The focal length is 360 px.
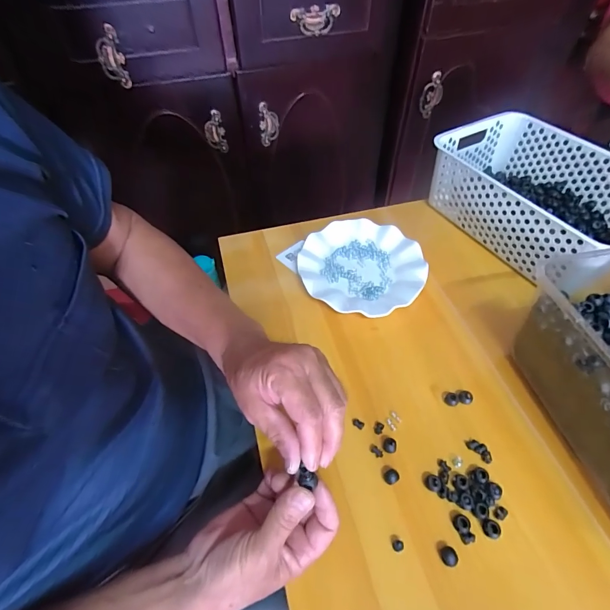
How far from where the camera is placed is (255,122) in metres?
0.76

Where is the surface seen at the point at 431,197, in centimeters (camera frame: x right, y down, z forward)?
(21.6, -18.3, 62.4)

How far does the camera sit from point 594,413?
339 mm

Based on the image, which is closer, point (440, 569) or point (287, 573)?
point (287, 573)

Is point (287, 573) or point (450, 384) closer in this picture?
point (287, 573)

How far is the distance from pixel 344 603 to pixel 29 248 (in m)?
0.38

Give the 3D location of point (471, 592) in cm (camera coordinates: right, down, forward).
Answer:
(14.3, 24.7, 31.3)

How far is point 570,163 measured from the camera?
58.9 centimetres

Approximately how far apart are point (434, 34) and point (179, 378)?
759 millimetres

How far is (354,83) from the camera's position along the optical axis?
2.391 ft

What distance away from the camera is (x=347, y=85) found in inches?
28.84

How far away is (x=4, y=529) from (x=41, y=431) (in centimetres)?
5.7

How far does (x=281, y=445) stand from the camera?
286mm

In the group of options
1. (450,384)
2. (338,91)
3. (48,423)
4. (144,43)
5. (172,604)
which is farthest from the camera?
(338,91)

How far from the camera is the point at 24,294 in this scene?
22.9 cm

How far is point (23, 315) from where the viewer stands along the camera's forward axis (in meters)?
0.23

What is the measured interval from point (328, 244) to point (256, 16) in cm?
41.9

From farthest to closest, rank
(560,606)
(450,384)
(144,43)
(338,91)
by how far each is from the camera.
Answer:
1. (338,91)
2. (144,43)
3. (450,384)
4. (560,606)

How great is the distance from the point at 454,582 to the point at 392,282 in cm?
34.8

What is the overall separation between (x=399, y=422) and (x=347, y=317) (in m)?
0.15

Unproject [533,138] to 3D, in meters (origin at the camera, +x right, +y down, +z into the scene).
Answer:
(0.388, -0.282, 0.620)

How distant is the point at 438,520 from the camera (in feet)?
1.15

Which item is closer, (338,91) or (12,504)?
(12,504)
